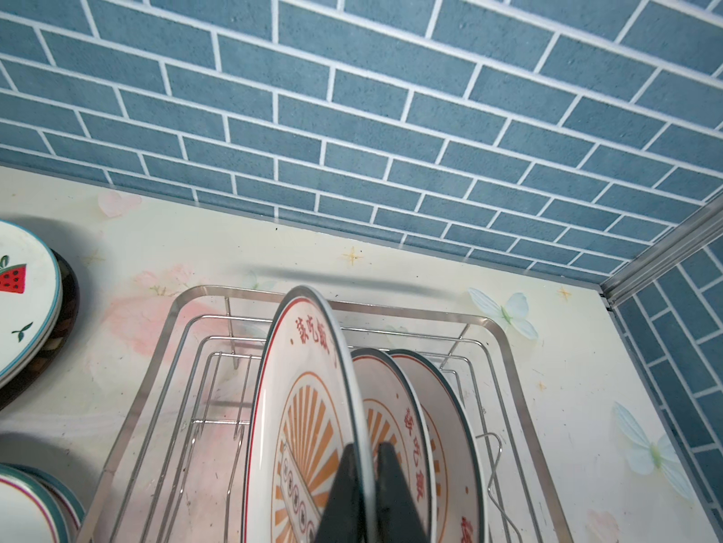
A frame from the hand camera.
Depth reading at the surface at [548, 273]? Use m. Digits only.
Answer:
0.58
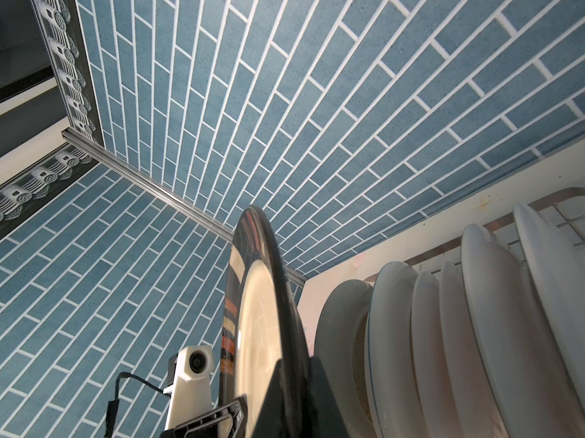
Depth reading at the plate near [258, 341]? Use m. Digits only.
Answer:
0.18
